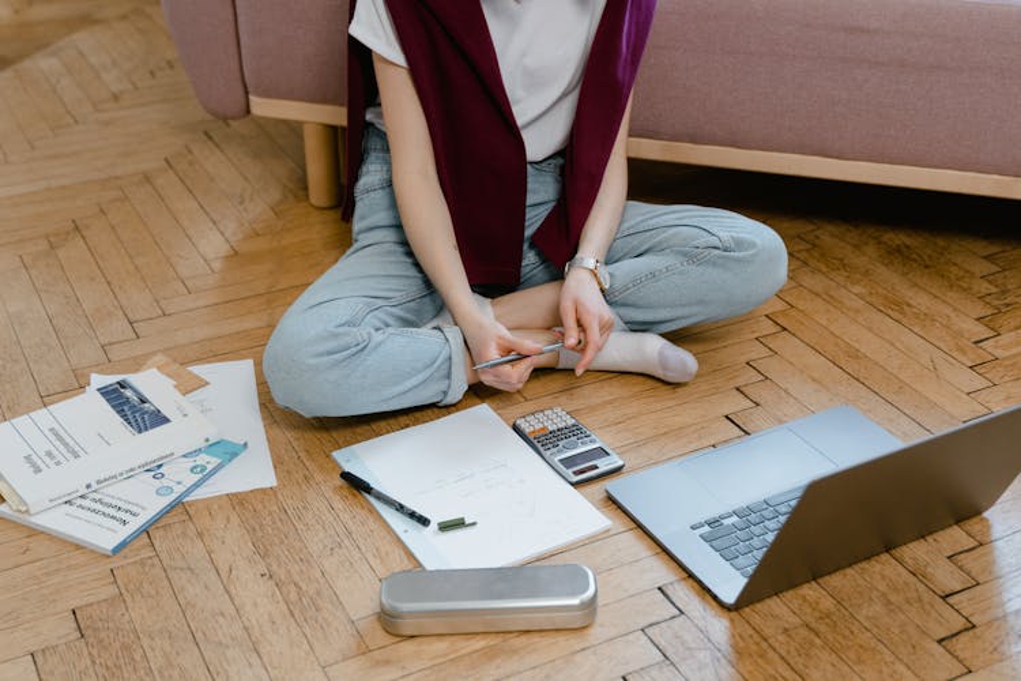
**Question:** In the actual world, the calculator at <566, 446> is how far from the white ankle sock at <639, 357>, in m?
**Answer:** 0.20m

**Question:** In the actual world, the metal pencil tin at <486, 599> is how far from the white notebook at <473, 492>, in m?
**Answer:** 0.21m

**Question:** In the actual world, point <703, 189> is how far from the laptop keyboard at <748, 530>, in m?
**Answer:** 0.98m

